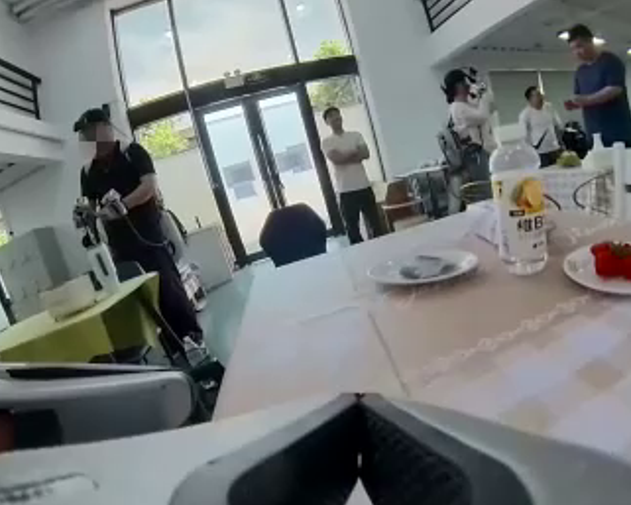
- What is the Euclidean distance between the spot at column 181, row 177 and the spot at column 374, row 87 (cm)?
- approximately 310.1 cm
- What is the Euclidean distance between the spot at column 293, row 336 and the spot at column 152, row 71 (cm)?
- approximately 486.6 cm
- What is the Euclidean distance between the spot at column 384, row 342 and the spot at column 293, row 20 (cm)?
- approximately 497.4 cm
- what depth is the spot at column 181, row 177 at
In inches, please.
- approximately 160.5 in
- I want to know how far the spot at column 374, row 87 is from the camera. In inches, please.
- approximately 157.6 in
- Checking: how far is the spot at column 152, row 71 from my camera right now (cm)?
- approximately 368.0 cm
